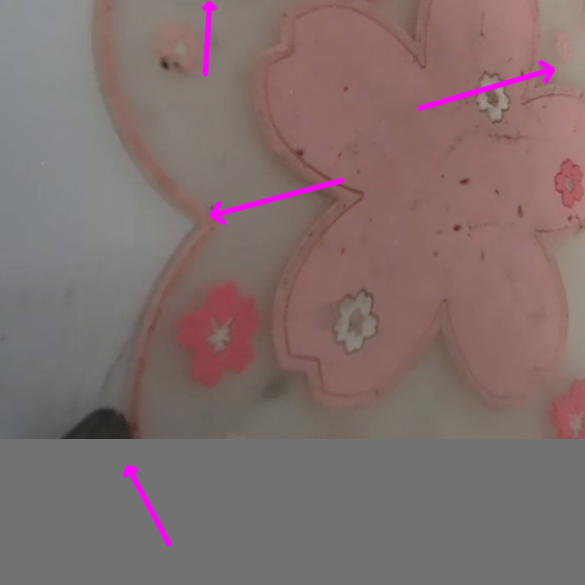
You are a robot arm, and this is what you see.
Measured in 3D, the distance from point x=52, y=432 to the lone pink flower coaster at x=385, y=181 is 2.7 inches.
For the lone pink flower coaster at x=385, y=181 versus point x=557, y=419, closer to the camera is the lone pink flower coaster at x=385, y=181.
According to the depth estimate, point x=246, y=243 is 4.6 inches from the camera.
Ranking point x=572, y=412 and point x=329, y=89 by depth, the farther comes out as point x=572, y=412.
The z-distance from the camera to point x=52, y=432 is 4.3 inches.
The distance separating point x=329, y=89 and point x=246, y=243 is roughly 1.3 inches.
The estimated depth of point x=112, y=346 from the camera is 4.4 inches.
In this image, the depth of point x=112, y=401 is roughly 4.4 inches.
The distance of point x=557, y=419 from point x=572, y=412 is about 0.2 inches.
